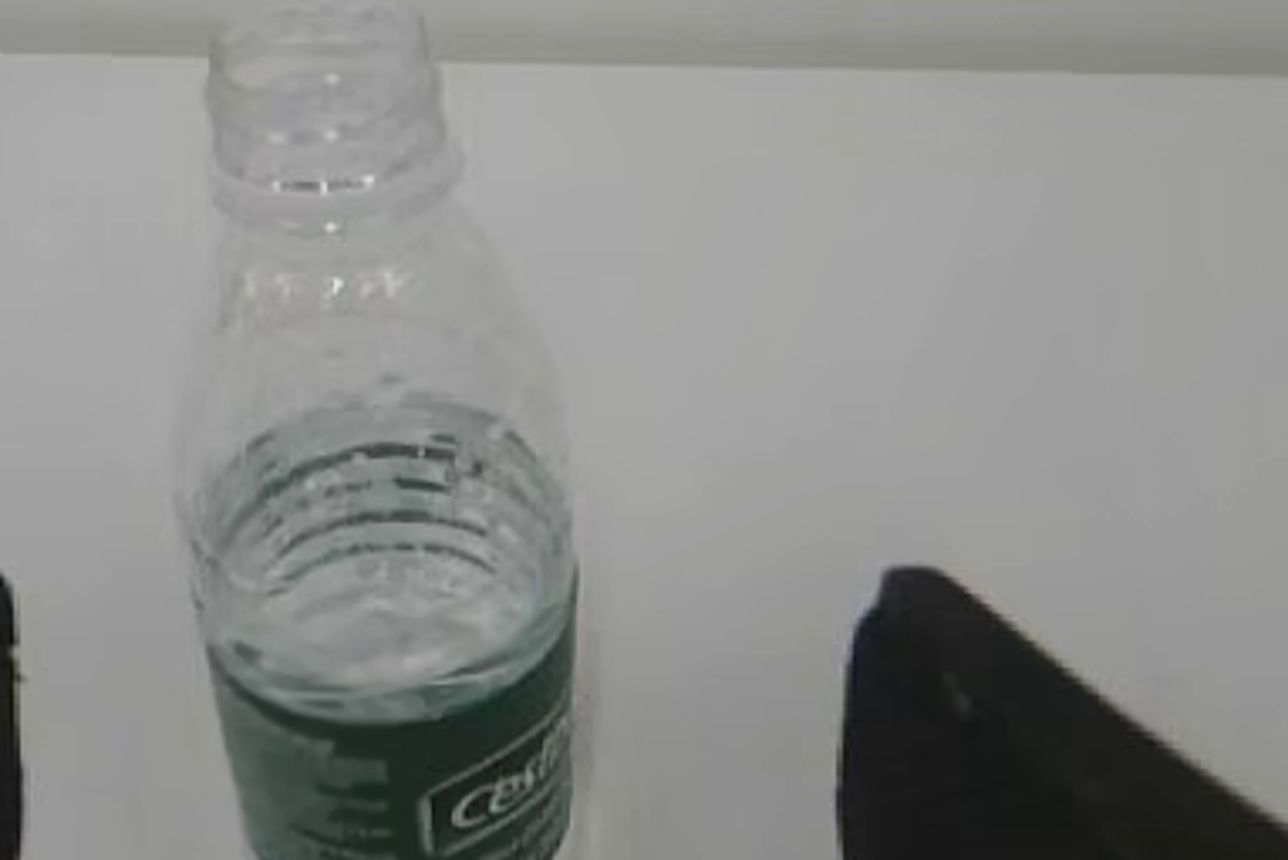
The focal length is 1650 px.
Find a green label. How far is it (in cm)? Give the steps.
Location: (413, 824)
Edges: (244, 810), (571, 761)
Size in pixels = sqrt((571 - 244)^2 + (810 - 761)^2) = 331 px
Real size: about 5.5 cm
Depth = focal length * real size / size in pixels = 1650 * 5.5 / 331 = 27.4 cm
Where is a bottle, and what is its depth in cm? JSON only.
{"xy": [369, 443], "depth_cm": 23.8}
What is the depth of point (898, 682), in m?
0.11
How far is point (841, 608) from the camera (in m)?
0.36
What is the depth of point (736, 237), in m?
0.46
